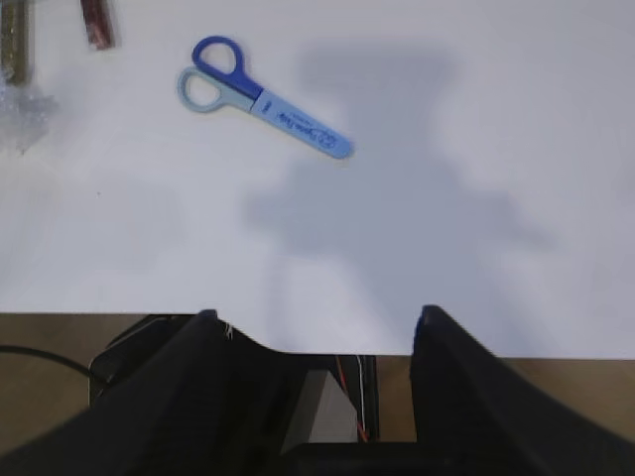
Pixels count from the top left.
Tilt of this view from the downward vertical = 7°
